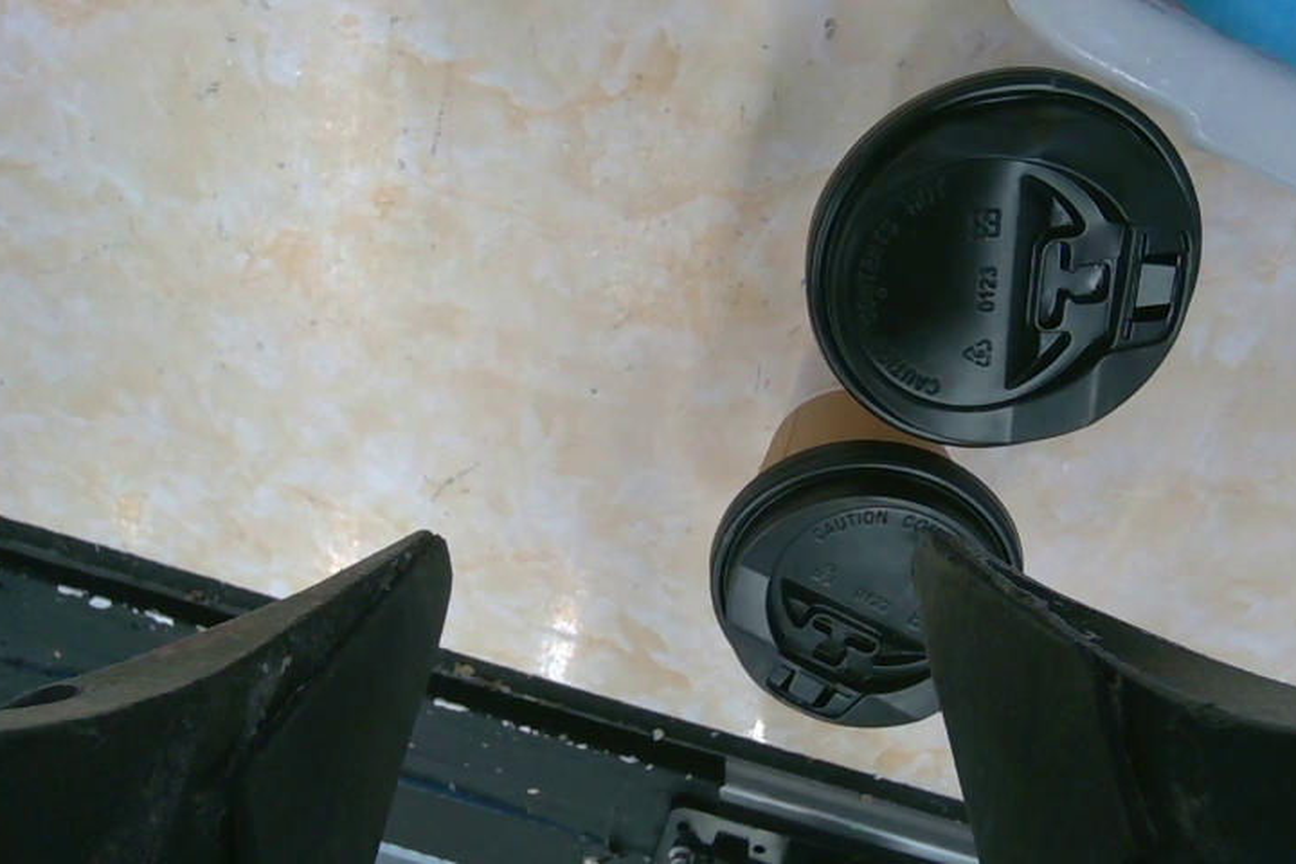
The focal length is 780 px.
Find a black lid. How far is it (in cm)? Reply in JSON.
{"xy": [1005, 243], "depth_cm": 17.3}
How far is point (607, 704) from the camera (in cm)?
38.2
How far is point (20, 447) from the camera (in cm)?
36.3
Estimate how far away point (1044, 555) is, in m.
0.316
